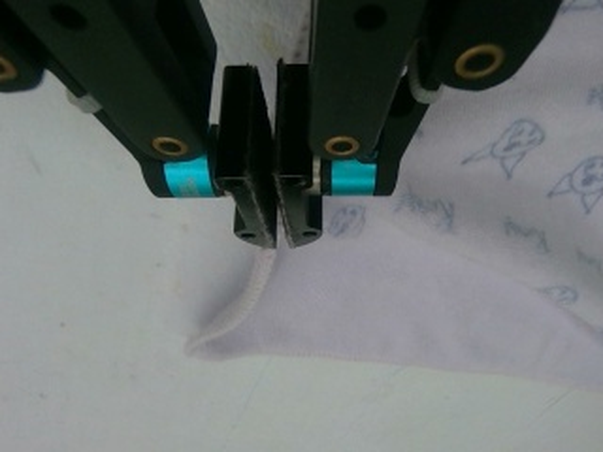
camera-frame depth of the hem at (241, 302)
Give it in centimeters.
17.7
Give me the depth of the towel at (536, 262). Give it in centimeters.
16.4
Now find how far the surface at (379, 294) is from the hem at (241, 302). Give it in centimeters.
6.4
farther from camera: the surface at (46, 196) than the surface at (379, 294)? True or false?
false
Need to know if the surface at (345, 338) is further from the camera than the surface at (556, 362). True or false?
false
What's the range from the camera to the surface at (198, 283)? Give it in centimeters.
17.7
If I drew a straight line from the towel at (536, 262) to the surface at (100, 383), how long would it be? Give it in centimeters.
21.1
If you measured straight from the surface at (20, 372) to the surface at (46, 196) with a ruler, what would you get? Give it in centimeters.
10.1
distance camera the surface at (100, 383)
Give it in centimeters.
20.8
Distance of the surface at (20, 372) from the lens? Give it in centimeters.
19.8
